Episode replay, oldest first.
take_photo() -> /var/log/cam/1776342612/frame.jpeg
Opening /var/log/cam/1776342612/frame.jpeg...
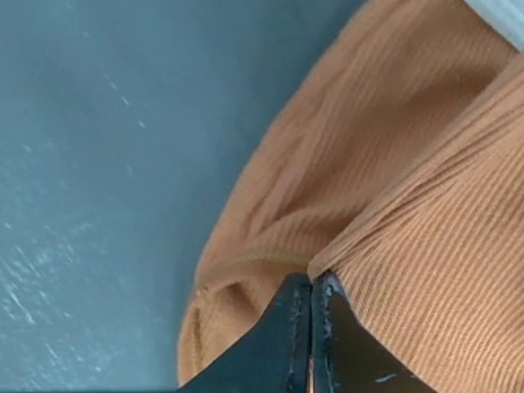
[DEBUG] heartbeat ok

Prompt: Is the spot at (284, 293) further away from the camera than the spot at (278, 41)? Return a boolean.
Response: False

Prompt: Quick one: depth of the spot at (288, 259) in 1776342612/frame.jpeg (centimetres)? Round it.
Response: 15 cm.

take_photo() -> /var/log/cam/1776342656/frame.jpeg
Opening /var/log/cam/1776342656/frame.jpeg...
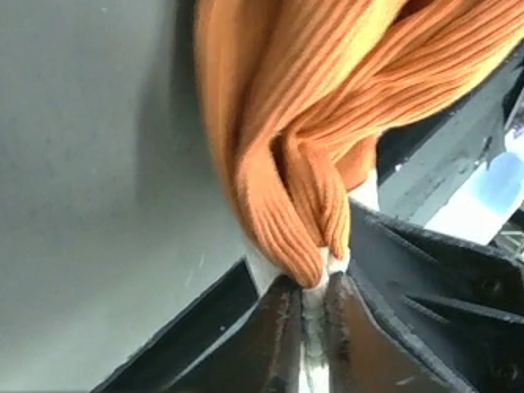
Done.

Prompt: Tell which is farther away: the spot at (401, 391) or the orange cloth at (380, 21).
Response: The orange cloth at (380, 21).

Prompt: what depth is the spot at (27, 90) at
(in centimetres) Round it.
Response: 9 cm.

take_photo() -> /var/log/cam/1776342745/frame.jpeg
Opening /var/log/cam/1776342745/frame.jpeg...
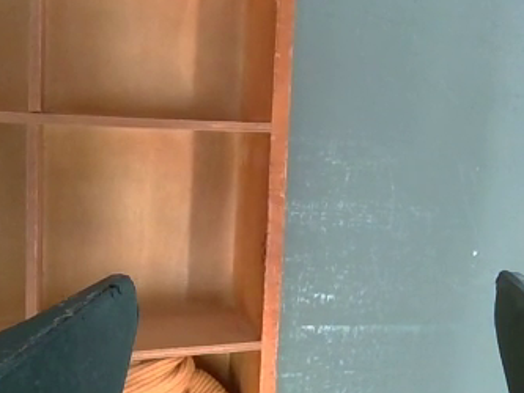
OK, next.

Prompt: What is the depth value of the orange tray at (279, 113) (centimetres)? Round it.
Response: 23 cm.

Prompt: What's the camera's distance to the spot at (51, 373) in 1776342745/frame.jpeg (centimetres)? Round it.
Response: 10 cm.

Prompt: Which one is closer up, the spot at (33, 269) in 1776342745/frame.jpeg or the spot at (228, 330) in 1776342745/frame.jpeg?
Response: The spot at (33, 269) in 1776342745/frame.jpeg.

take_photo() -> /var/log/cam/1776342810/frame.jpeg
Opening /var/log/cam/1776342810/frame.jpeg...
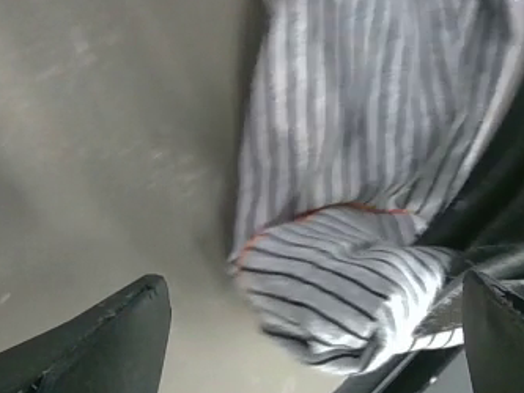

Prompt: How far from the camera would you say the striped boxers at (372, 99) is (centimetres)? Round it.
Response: 20 cm.

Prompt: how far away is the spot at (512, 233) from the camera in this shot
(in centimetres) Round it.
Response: 16 cm.

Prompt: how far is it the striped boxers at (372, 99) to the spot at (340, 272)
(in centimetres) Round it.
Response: 6 cm.

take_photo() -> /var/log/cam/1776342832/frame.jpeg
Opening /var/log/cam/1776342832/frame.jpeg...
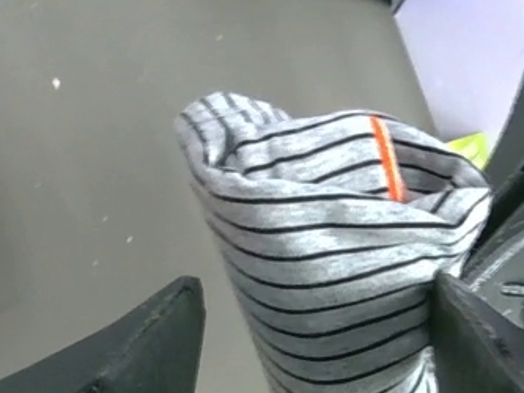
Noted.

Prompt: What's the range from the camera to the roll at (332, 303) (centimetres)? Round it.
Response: 13 cm.

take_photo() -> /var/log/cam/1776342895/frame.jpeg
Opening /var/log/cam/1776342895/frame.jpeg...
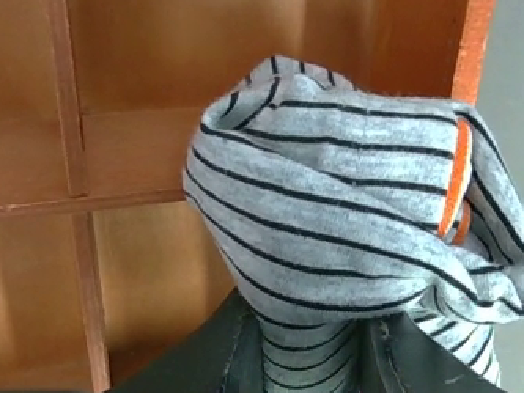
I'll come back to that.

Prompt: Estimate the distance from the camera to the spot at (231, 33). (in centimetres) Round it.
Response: 16 cm.

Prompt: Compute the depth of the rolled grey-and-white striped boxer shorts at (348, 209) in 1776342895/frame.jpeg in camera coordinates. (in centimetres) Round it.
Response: 10 cm.

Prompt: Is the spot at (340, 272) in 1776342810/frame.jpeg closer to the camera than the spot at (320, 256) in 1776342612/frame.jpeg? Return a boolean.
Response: False

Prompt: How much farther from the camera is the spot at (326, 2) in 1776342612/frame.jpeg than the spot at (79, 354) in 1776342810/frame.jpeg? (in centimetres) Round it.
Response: 6 cm.

